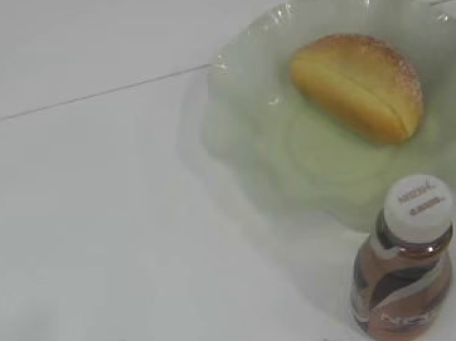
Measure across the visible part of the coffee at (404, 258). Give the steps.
True size: about 5.3 cm
Endpoints: (355, 257), (449, 259)
Apparent size = sqrt((449 - 355)^2 + (259 - 257)^2) = 94 px
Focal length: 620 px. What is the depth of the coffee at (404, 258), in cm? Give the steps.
Depth = focal length * true size / apparent size = 620 * 5.3 / 94 = 35.0 cm
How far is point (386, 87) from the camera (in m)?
0.457
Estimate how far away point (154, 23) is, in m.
0.606
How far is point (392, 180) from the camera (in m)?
0.480
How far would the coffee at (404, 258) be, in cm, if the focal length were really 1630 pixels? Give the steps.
Depth = focal length * true size / apparent size = 1630 * 5.3 / 94 = 91.9 cm
